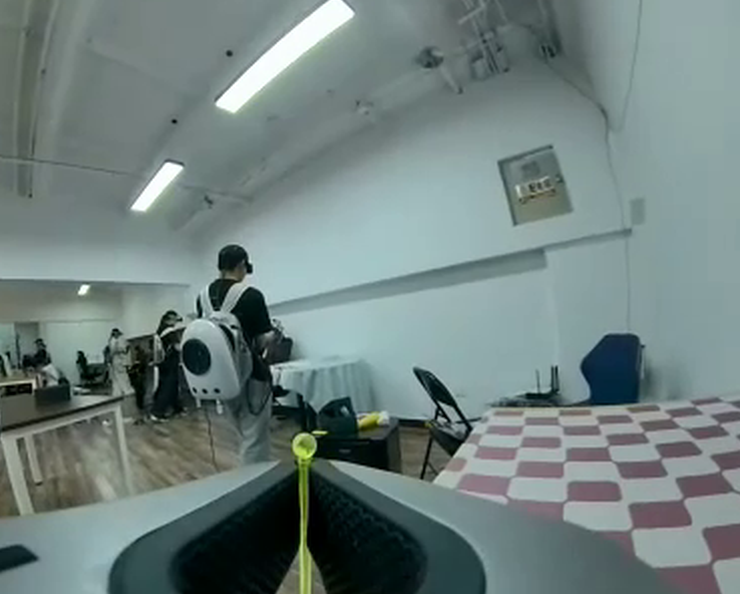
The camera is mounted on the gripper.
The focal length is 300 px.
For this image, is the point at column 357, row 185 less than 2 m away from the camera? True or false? false
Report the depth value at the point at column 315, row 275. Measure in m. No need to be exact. 3.4 m
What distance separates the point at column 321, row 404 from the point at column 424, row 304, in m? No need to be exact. 1.3 m
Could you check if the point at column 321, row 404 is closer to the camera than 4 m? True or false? true
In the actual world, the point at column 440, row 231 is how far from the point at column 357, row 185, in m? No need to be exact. 1.0 m
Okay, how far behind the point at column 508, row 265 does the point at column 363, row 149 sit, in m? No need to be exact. 0.6 m
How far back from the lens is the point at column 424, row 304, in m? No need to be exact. 2.9 m
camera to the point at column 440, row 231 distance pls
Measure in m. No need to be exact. 2.7 m
